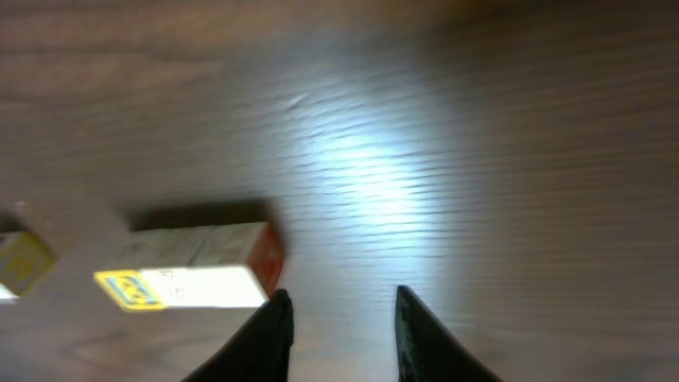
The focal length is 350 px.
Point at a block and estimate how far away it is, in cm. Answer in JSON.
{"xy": [198, 266], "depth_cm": 15.8}
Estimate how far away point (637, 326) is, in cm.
16.8
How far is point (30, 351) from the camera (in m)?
0.33
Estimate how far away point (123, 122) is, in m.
0.15
